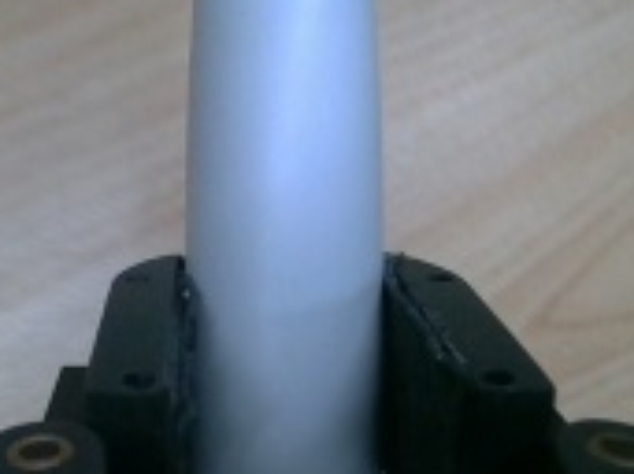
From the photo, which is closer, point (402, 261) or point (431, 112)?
point (402, 261)

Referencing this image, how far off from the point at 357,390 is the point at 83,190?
93mm

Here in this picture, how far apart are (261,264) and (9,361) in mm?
84

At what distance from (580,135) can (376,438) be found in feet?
0.408

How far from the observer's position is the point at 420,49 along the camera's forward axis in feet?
0.632

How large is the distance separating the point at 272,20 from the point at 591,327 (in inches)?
4.79

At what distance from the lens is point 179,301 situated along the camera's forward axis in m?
0.093

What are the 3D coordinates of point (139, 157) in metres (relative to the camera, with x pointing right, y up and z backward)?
(-0.038, 0.017, -0.169)

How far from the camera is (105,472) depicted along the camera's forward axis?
0.239ft

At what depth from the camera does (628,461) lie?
2.99 inches

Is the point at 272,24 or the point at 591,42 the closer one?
the point at 272,24

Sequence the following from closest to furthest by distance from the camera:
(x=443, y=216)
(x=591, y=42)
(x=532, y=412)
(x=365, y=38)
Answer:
(x=532, y=412) → (x=365, y=38) → (x=443, y=216) → (x=591, y=42)

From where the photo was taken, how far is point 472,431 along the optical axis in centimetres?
7.7

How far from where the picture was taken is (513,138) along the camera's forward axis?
0.633 feet

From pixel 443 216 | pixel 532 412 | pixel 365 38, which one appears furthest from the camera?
pixel 443 216

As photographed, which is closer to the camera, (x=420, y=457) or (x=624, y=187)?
(x=420, y=457)

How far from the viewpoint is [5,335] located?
153mm

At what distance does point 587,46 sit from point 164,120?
103mm

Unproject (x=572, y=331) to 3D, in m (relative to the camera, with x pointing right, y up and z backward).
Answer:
(0.055, -0.021, -0.185)

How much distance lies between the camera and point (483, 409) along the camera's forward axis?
0.251ft

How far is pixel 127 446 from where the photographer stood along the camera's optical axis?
0.073 meters

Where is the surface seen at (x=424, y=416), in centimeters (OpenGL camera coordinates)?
(1.1, -1.9, -8.5)

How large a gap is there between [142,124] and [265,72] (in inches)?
3.32
